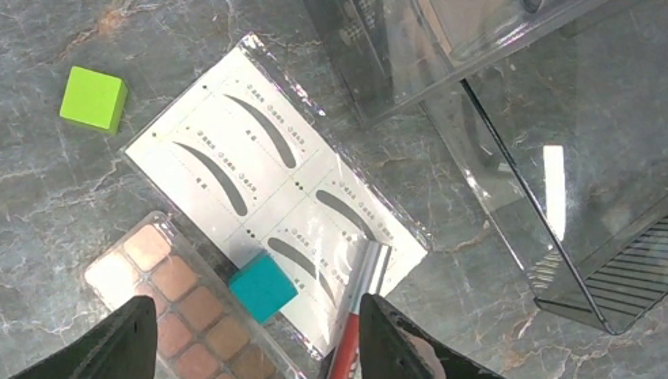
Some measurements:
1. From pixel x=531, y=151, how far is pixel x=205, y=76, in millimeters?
186 millimeters
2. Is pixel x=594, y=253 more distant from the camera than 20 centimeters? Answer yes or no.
yes
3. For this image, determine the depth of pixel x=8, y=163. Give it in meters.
0.279 meters
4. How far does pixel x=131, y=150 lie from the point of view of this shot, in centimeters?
29.4 centimeters
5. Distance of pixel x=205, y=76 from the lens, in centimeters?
30.5 centimeters
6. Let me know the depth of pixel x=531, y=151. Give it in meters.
0.348 meters
